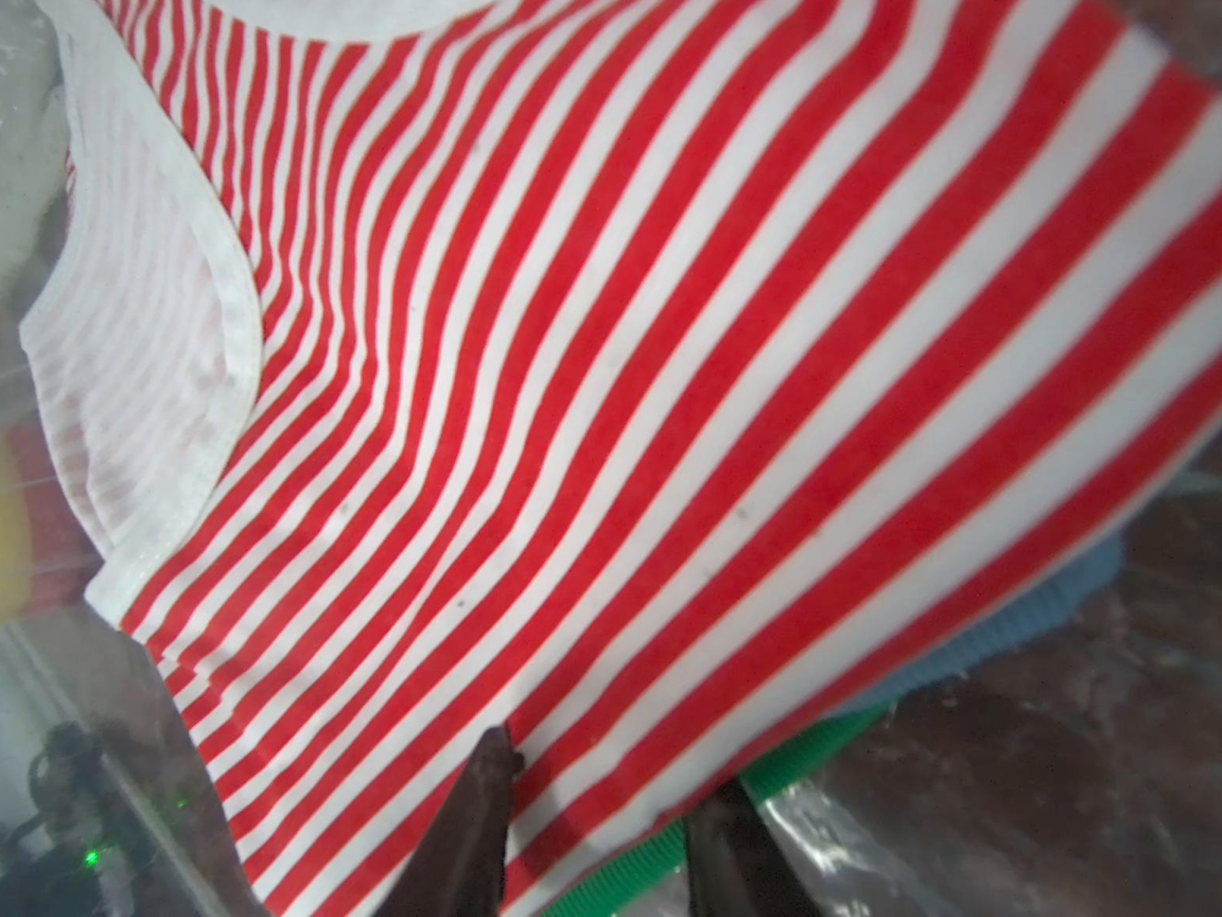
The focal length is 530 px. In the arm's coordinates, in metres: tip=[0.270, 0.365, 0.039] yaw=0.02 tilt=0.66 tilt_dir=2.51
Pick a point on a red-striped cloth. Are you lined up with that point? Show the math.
Red-striped cloth: pixel (609, 338)
Where the gripper would land, going straight down: (593, 750)
Offset right in the image: about 0.007 m
Offset up in the image: about 0.068 m
Image right, in the arm's axes = (cos(yaw), sin(yaw)) = (cos(0.02), sin(0.02)) = (1.000, 0.020)
Image up, in the arm's axes = (-sin(yaw), cos(yaw)) = (-0.020, 1.000)
Move = offset right * image right + offset up * image up = 0.007 * (1.000, 0.020) + 0.068 * (-0.020, 1.000) = (0.006, 0.068) m
Goal = tip + move = (0.270, 0.365) + (0.006, 0.068) = (0.276, 0.433) m
Distance to move = sqrt(0.006^2 + 0.068^2) = 0.068 m
Lined up (within 0.02 m)? 0.068 >= 0.02, so no
